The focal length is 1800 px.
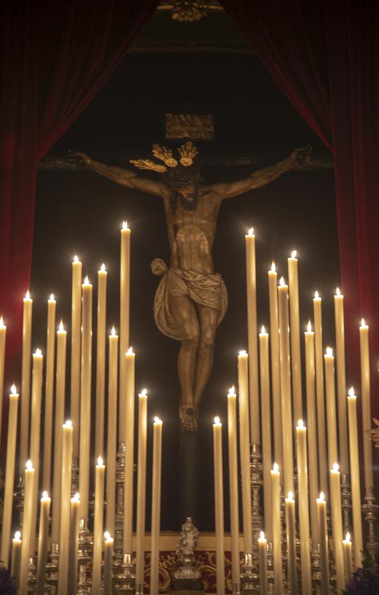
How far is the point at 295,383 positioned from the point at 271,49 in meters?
2.11

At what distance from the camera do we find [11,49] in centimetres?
831

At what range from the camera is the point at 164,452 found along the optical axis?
8460 millimetres

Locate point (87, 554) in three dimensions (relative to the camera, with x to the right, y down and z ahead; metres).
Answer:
(-0.35, 0.87, 6.13)

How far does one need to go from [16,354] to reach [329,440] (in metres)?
1.69

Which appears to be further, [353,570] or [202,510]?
[202,510]

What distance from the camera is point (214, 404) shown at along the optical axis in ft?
28.1

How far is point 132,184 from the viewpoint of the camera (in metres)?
8.68

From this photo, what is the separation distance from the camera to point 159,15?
912 cm

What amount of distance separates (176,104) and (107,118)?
357 mm

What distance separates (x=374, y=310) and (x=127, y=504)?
212 cm

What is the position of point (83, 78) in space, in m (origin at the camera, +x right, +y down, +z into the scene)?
(-0.49, -1.01, 8.28)

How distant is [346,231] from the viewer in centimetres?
795

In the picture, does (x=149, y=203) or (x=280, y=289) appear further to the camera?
(x=149, y=203)

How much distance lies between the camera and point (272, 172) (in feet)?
28.5

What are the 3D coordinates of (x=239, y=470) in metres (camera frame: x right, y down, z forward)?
(0.22, 0.78, 8.09)

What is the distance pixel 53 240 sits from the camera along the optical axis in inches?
348

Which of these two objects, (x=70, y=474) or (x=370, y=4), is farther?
(x=370, y=4)

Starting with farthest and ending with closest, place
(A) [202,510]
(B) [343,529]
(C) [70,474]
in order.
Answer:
(A) [202,510] → (B) [343,529] → (C) [70,474]

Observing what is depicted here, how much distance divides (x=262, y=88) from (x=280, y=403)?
2.91 metres

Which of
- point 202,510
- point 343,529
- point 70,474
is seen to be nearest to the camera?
point 70,474

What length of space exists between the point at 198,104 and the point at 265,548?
3970mm

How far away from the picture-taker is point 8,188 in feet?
26.0
